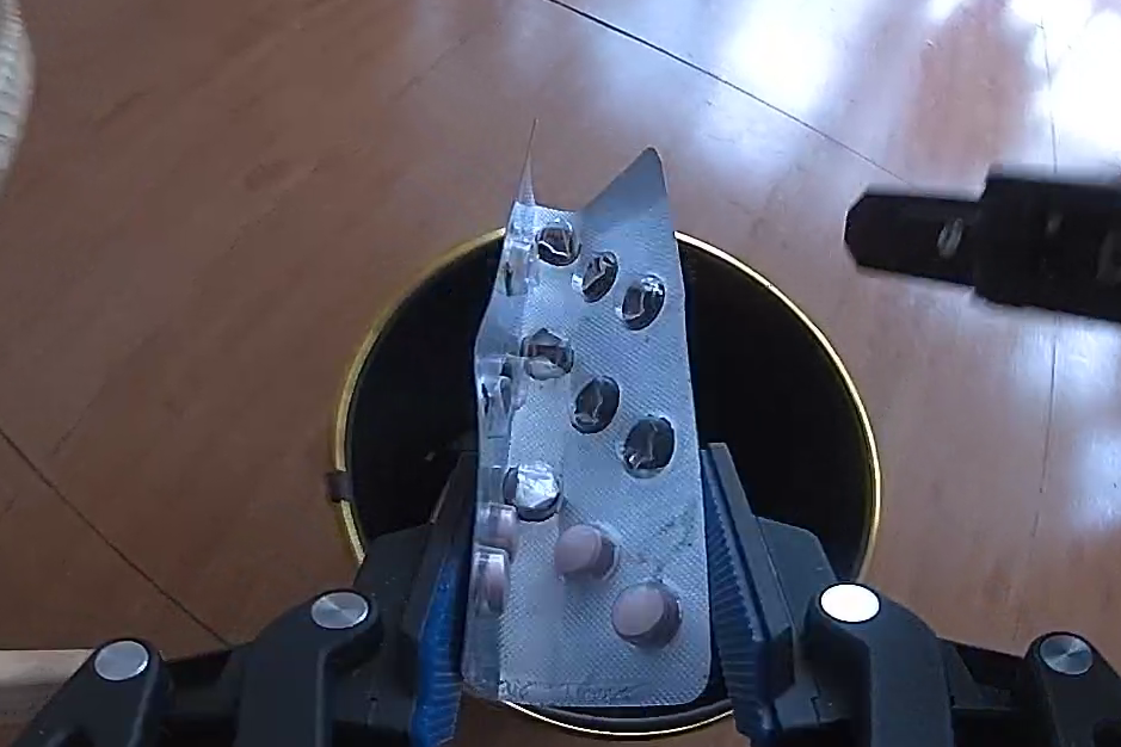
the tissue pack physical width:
not in frame
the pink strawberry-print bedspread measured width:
no pink strawberry-print bedspread in this image
